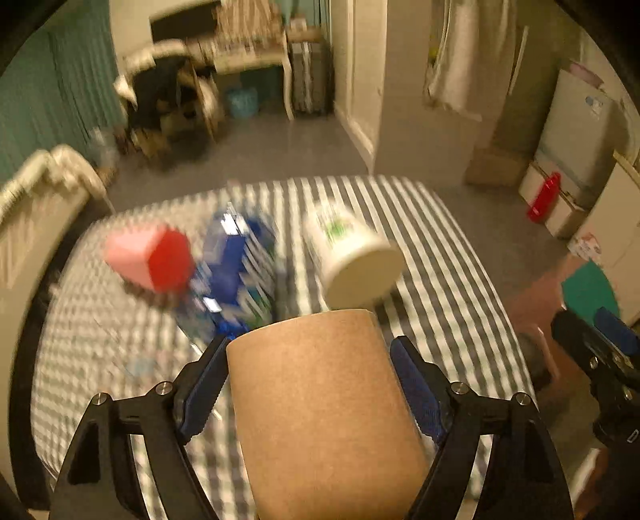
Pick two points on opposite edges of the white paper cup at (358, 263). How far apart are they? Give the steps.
True size ≈ 9.1 cm
Opposite edges: (339, 205), (372, 303)
Size in pixels = √((372 − 339)² + (303 − 205)²) = 103 px
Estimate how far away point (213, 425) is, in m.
0.153
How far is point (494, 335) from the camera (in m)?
0.186
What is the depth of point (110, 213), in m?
1.189
